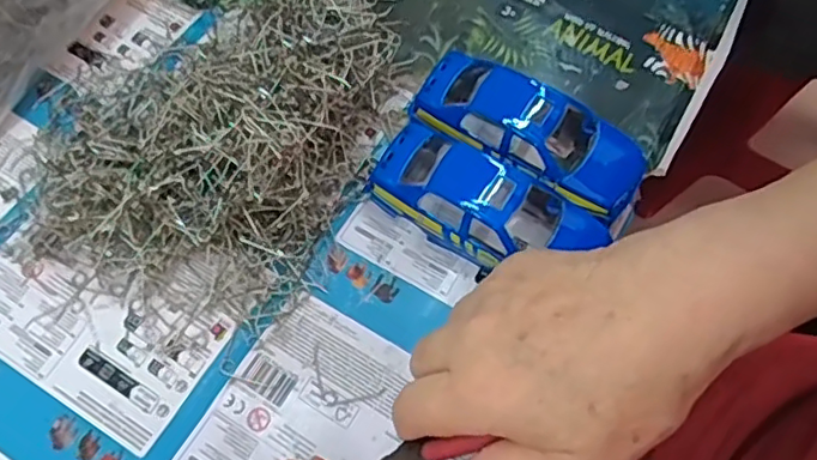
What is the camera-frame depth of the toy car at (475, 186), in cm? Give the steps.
Edges: (396, 134), (610, 244)
True span parallel to the image plane ≈ 12.5 cm
Span in the image = √((610 - 396)² + (244 - 134)²) = 241 px
Focal length ≈ 700 px
Depth = focal length × true span / span in the image = 700 × 12.5 / 241 = 36.3 cm
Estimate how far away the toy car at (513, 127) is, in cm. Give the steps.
Edges: (430, 73), (638, 188)
True span parallel to the image plane ≈ 13.0 cm
Span in the image = √((638 - 430)² + (188 - 73)²) = 238 px
Depth = focal length × true span / span in the image = 700 × 13.0 / 238 = 38.2 cm
